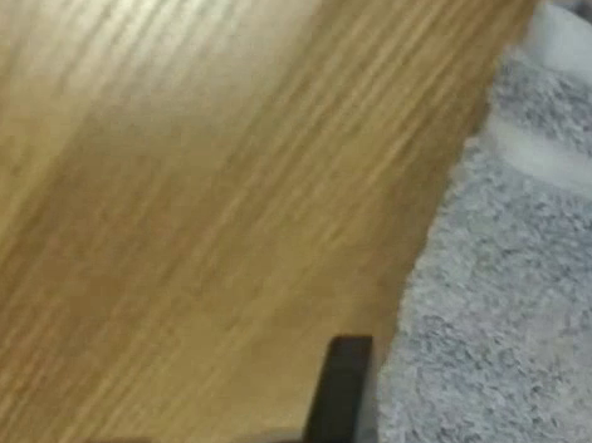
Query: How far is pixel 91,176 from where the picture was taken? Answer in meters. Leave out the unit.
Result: 0.289
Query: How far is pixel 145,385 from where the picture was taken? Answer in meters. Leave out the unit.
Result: 0.310
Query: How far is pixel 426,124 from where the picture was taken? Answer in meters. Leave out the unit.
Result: 0.256
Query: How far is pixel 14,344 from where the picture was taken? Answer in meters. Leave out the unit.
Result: 0.316
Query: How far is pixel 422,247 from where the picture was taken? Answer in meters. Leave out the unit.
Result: 0.269
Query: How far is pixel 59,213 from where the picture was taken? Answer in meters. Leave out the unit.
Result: 0.296
